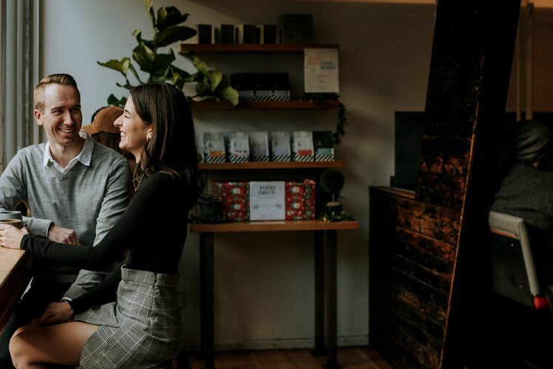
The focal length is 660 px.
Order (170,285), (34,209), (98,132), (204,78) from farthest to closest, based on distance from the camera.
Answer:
(204,78)
(98,132)
(34,209)
(170,285)

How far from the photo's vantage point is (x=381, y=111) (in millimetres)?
4579

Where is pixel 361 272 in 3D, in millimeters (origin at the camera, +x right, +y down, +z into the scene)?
(597, 617, 4623)

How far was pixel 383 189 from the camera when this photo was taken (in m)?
4.35

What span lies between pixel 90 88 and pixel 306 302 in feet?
6.63

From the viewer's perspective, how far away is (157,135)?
7.00ft

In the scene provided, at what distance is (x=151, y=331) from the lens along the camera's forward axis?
200cm

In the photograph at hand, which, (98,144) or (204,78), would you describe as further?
(204,78)

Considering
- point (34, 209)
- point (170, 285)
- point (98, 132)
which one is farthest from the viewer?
point (98, 132)

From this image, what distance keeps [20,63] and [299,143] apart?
5.77 ft

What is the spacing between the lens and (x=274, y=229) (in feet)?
13.0

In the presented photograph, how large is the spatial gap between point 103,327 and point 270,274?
253 cm

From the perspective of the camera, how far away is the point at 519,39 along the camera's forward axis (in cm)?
473

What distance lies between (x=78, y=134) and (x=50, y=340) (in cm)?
90

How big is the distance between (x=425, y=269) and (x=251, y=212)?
114 centimetres

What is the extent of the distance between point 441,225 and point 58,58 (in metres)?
2.58

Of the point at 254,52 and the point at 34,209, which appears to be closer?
the point at 34,209

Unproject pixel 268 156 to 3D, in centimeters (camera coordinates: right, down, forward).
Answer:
(-5, -18, 429)

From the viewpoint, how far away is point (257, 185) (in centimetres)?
416

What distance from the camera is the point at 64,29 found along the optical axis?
13.9 ft

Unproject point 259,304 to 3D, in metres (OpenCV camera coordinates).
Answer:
(-0.12, 0.83, 4.52)

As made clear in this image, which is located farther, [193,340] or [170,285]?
[193,340]

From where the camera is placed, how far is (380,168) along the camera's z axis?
4.59m
